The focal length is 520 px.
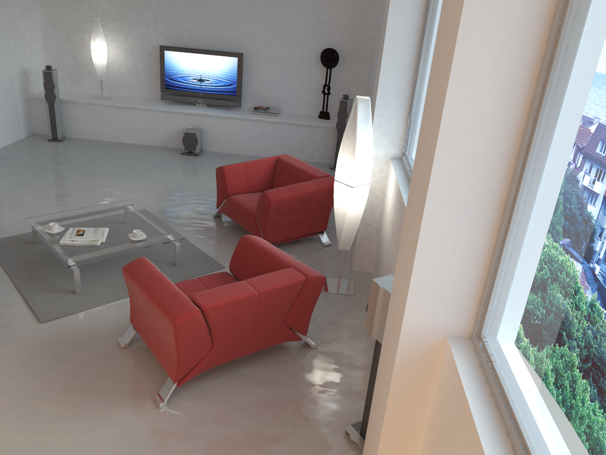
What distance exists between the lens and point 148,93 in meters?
9.05

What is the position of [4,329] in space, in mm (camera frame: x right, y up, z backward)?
(-2257, -772, -3967)

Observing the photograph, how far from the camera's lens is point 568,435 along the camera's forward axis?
4.69 feet

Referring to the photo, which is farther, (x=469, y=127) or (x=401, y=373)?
(x=401, y=373)

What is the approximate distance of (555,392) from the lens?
1.53 metres

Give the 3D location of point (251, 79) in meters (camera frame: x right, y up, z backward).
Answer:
(-0.86, 2.49, -8.85)

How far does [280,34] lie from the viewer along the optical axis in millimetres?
8534

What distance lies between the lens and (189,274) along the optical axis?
16.2ft

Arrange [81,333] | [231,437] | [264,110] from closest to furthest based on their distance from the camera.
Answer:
[231,437]
[81,333]
[264,110]

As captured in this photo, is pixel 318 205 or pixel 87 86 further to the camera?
pixel 87 86

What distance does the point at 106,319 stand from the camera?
4204 mm

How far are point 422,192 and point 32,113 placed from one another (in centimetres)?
842

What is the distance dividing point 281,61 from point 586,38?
756 centimetres

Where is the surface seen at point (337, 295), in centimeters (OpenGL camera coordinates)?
(32, -63, -485)

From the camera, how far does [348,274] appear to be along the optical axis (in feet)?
17.2

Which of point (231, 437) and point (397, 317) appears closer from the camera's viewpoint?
point (397, 317)

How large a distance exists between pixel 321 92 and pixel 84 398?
21.8 ft

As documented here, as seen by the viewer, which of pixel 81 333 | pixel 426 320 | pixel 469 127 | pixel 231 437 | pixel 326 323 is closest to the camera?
pixel 469 127

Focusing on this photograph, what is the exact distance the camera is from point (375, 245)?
520 cm

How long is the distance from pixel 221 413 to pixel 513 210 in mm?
2301

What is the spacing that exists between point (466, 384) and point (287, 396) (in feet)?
6.00

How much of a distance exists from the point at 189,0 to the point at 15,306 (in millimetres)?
5992

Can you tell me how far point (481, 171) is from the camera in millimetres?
1976
